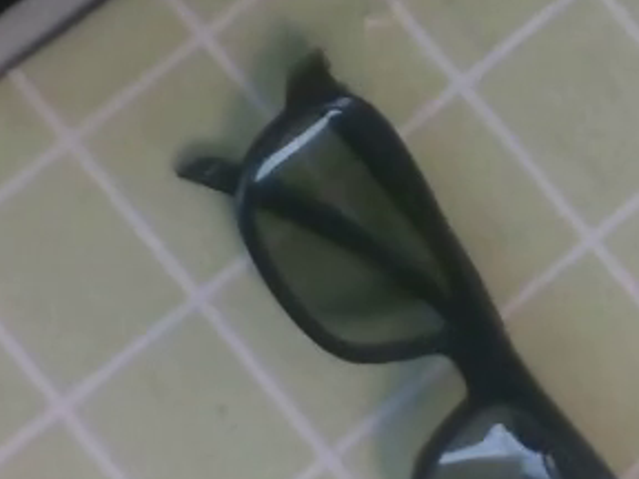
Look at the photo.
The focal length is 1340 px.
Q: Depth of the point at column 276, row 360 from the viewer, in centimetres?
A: 30.8 centimetres
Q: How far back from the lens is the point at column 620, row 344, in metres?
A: 0.312 metres
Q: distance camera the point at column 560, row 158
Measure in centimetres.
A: 31.5 centimetres
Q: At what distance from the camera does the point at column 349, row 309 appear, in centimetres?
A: 30.9 centimetres
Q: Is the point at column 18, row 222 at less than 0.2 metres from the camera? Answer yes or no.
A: no
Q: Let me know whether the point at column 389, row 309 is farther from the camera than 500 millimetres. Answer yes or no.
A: no
